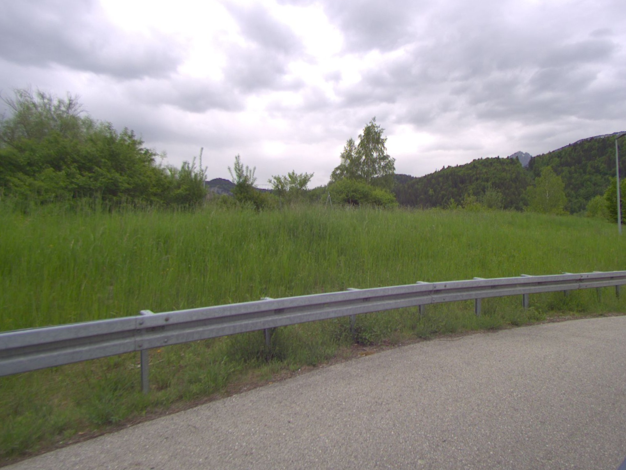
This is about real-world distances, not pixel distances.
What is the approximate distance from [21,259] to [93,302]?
4.30ft

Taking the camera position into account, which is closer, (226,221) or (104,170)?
(226,221)

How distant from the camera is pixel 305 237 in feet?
31.3

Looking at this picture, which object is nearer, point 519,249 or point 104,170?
point 104,170

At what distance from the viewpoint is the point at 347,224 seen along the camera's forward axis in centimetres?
1148

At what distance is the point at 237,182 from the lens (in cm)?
1633

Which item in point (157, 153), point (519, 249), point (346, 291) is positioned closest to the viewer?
point (346, 291)

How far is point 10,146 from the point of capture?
36.9 ft

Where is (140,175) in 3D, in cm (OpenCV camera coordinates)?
(-541, -181, 1312)

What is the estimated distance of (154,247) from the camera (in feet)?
23.0

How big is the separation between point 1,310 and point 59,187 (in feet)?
22.7

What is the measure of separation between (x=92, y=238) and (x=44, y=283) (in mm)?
894

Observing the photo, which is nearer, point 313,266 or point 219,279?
point 219,279

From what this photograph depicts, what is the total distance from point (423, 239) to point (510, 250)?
2718 mm

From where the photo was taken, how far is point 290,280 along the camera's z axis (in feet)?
25.7

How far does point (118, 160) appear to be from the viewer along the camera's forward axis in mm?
12610

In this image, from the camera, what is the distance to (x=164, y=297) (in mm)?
6289

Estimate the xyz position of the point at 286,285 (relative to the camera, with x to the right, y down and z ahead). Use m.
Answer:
(-0.49, 0.91, 7.70)

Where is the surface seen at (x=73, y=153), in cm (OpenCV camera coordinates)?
(-720, -236, 1267)

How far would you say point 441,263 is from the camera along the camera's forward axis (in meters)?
9.70

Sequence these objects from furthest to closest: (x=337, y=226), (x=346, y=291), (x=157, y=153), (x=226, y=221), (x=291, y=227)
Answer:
(x=157, y=153), (x=337, y=226), (x=291, y=227), (x=226, y=221), (x=346, y=291)

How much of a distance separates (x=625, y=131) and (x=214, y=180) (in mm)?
23181

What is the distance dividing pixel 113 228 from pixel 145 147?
6.42 metres
